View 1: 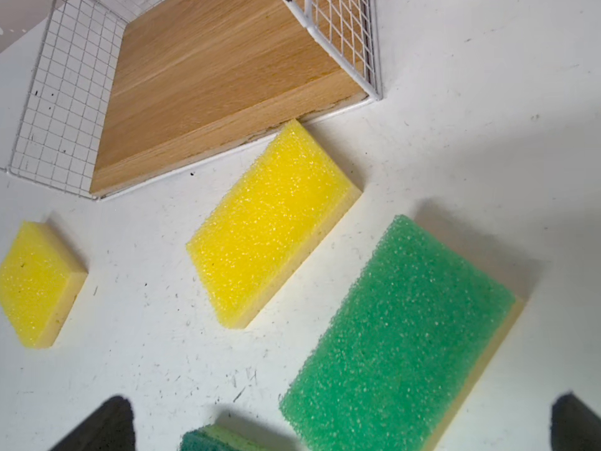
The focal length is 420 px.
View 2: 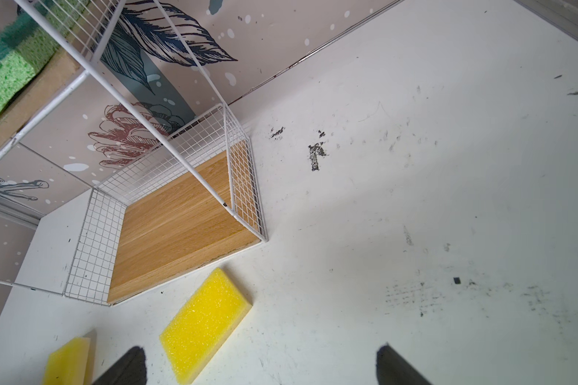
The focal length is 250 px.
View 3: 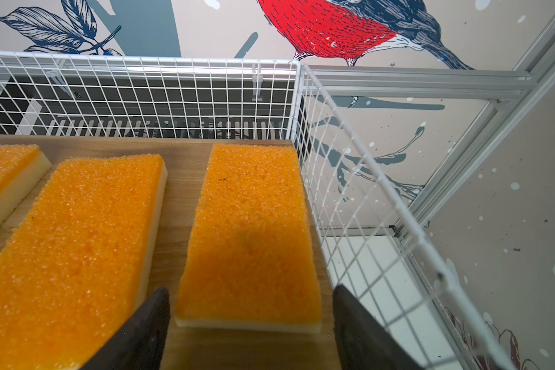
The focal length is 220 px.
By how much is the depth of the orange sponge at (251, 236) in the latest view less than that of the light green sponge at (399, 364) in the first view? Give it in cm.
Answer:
6.9
